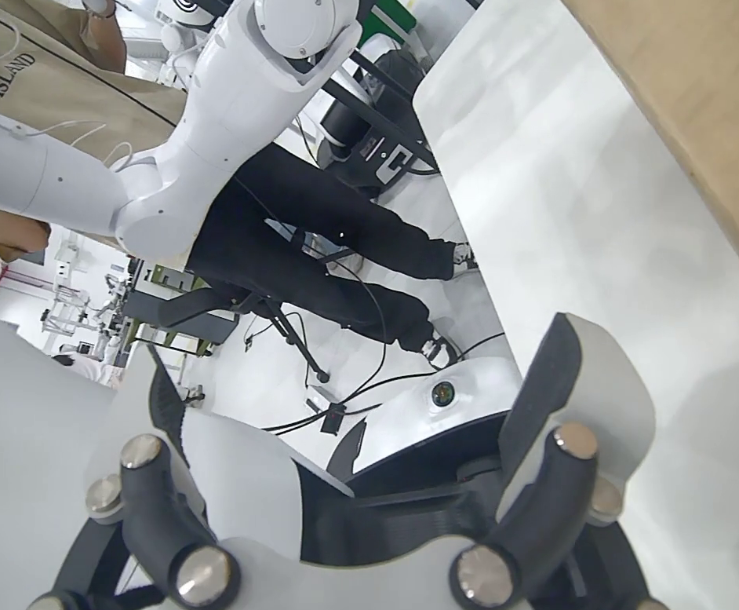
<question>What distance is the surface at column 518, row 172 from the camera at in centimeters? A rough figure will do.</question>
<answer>35 cm.</answer>
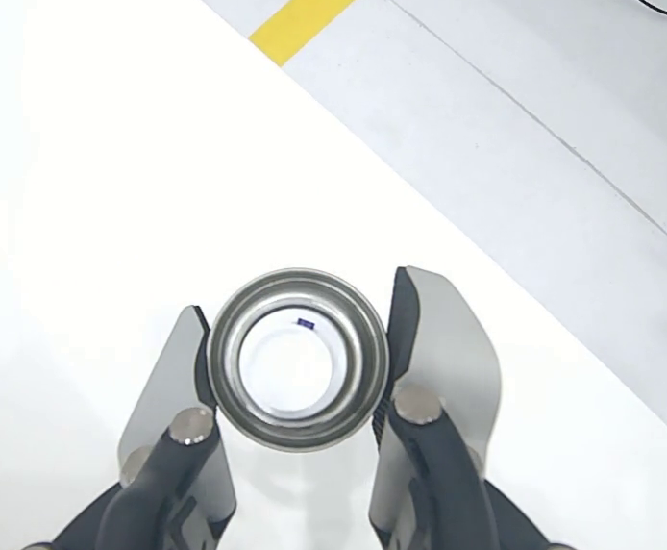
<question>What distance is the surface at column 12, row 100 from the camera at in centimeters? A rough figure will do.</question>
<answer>23 cm.</answer>
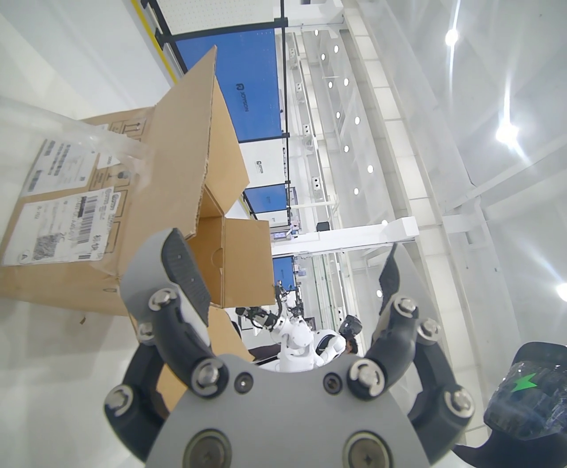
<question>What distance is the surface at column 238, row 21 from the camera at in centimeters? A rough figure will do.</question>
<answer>175 cm.</answer>
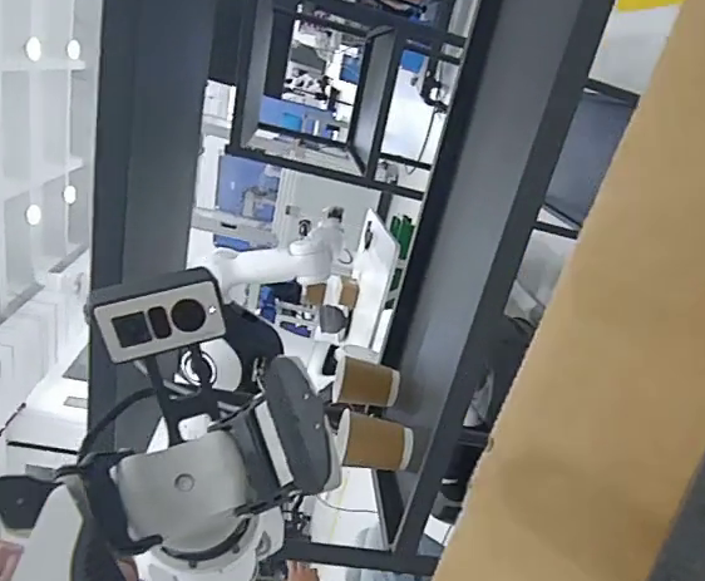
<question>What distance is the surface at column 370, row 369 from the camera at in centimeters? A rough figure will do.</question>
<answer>80 cm.</answer>
